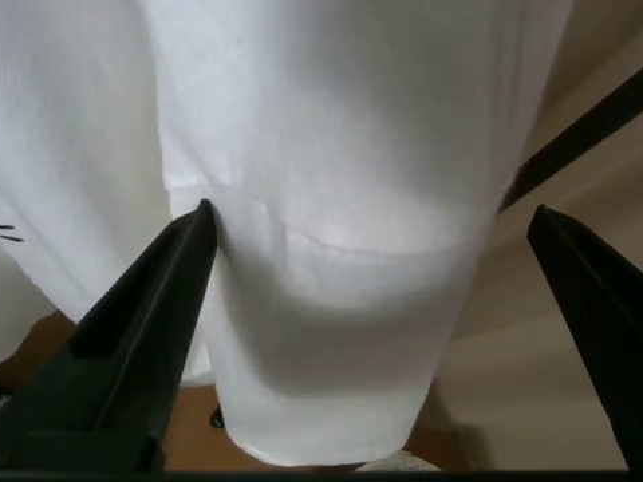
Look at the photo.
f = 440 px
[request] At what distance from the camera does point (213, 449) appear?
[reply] 40.1 in
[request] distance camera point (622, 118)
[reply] 9.2 in
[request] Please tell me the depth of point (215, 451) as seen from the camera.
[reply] 40.1 in
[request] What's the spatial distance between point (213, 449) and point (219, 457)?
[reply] 0.9 in
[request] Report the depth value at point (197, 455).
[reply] 39.5 in
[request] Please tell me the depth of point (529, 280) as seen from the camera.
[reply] 25.4 in
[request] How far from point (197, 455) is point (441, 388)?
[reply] 23.5 in
